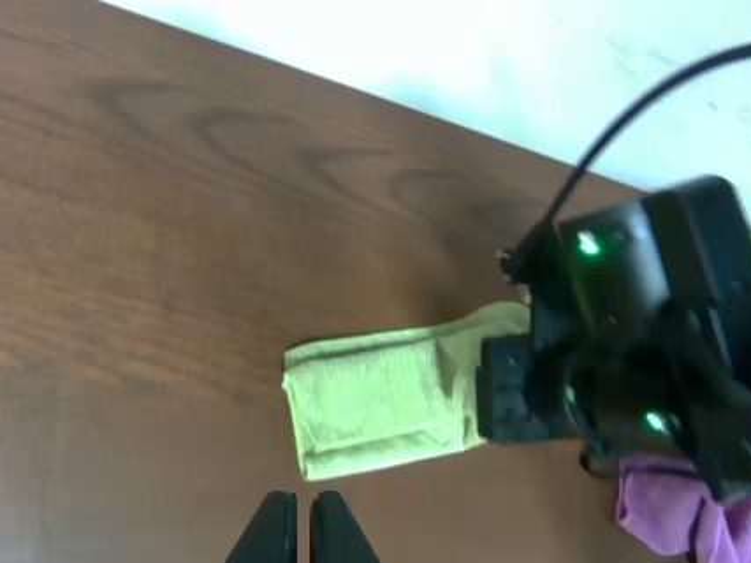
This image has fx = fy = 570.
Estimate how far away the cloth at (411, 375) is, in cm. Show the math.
Actual size ≈ 11.9 cm
Edges: (402, 331), (429, 458)
Size in pixels = √((429 - 402)² + (458 - 331)²) = 130 px
Depth = focal length × actual size / size in pixels = 570 × 11.9 / 130 = 52.2 cm
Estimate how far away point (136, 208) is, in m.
0.492
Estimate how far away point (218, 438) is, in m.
0.464
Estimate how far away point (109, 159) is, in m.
0.496
